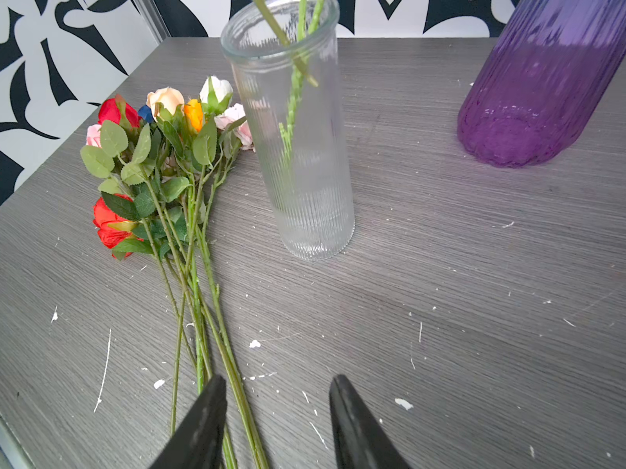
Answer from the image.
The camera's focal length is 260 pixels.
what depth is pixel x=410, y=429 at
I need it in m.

0.215 meters

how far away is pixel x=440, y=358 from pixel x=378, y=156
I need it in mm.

226 millimeters

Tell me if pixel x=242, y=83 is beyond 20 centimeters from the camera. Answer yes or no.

no

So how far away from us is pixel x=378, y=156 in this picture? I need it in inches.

13.9 inches

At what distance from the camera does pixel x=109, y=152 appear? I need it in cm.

30.5 centimeters

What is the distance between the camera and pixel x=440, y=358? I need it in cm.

23.6 centimeters

